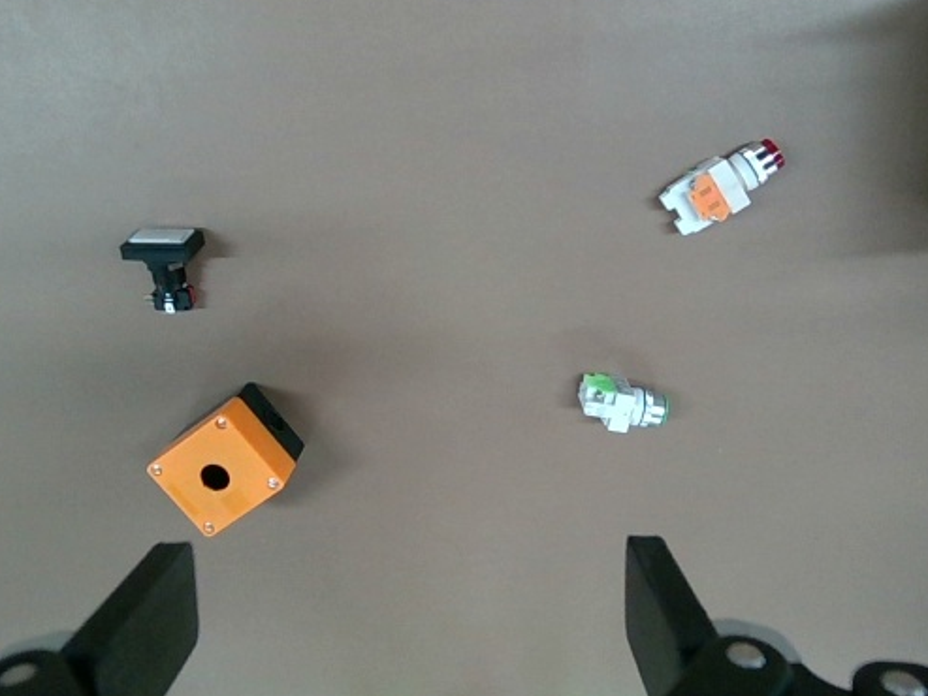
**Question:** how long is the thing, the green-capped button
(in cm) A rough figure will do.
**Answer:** 7cm

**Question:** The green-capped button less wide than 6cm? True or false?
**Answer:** true

